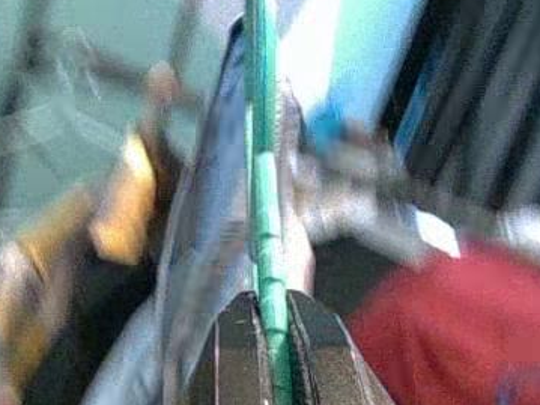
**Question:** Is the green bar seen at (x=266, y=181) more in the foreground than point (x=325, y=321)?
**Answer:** no

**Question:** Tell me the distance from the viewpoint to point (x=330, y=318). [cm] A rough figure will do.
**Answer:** approx. 9 cm

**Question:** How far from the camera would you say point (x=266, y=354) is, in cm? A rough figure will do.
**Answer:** approx. 9 cm

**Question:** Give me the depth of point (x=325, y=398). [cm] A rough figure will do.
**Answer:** approx. 8 cm

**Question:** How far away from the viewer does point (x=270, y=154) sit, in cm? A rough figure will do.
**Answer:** approx. 12 cm

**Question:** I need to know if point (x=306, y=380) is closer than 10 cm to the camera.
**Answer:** yes

